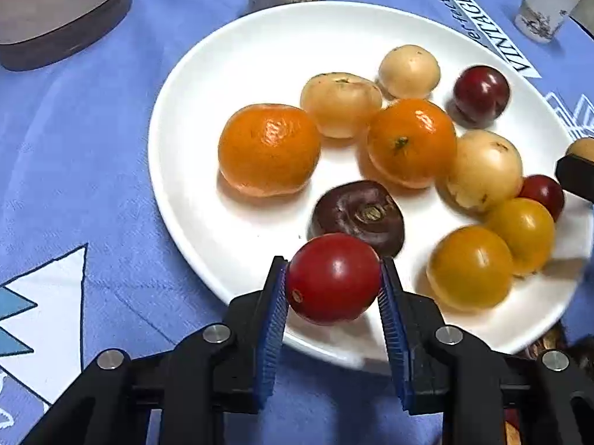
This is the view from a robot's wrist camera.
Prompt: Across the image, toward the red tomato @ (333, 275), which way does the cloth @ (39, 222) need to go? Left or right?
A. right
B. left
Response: A

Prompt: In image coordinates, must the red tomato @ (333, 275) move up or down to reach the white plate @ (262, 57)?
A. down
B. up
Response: B

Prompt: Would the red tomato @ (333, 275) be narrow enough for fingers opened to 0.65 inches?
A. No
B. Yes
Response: A

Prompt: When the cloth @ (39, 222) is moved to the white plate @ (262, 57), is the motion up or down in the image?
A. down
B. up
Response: B

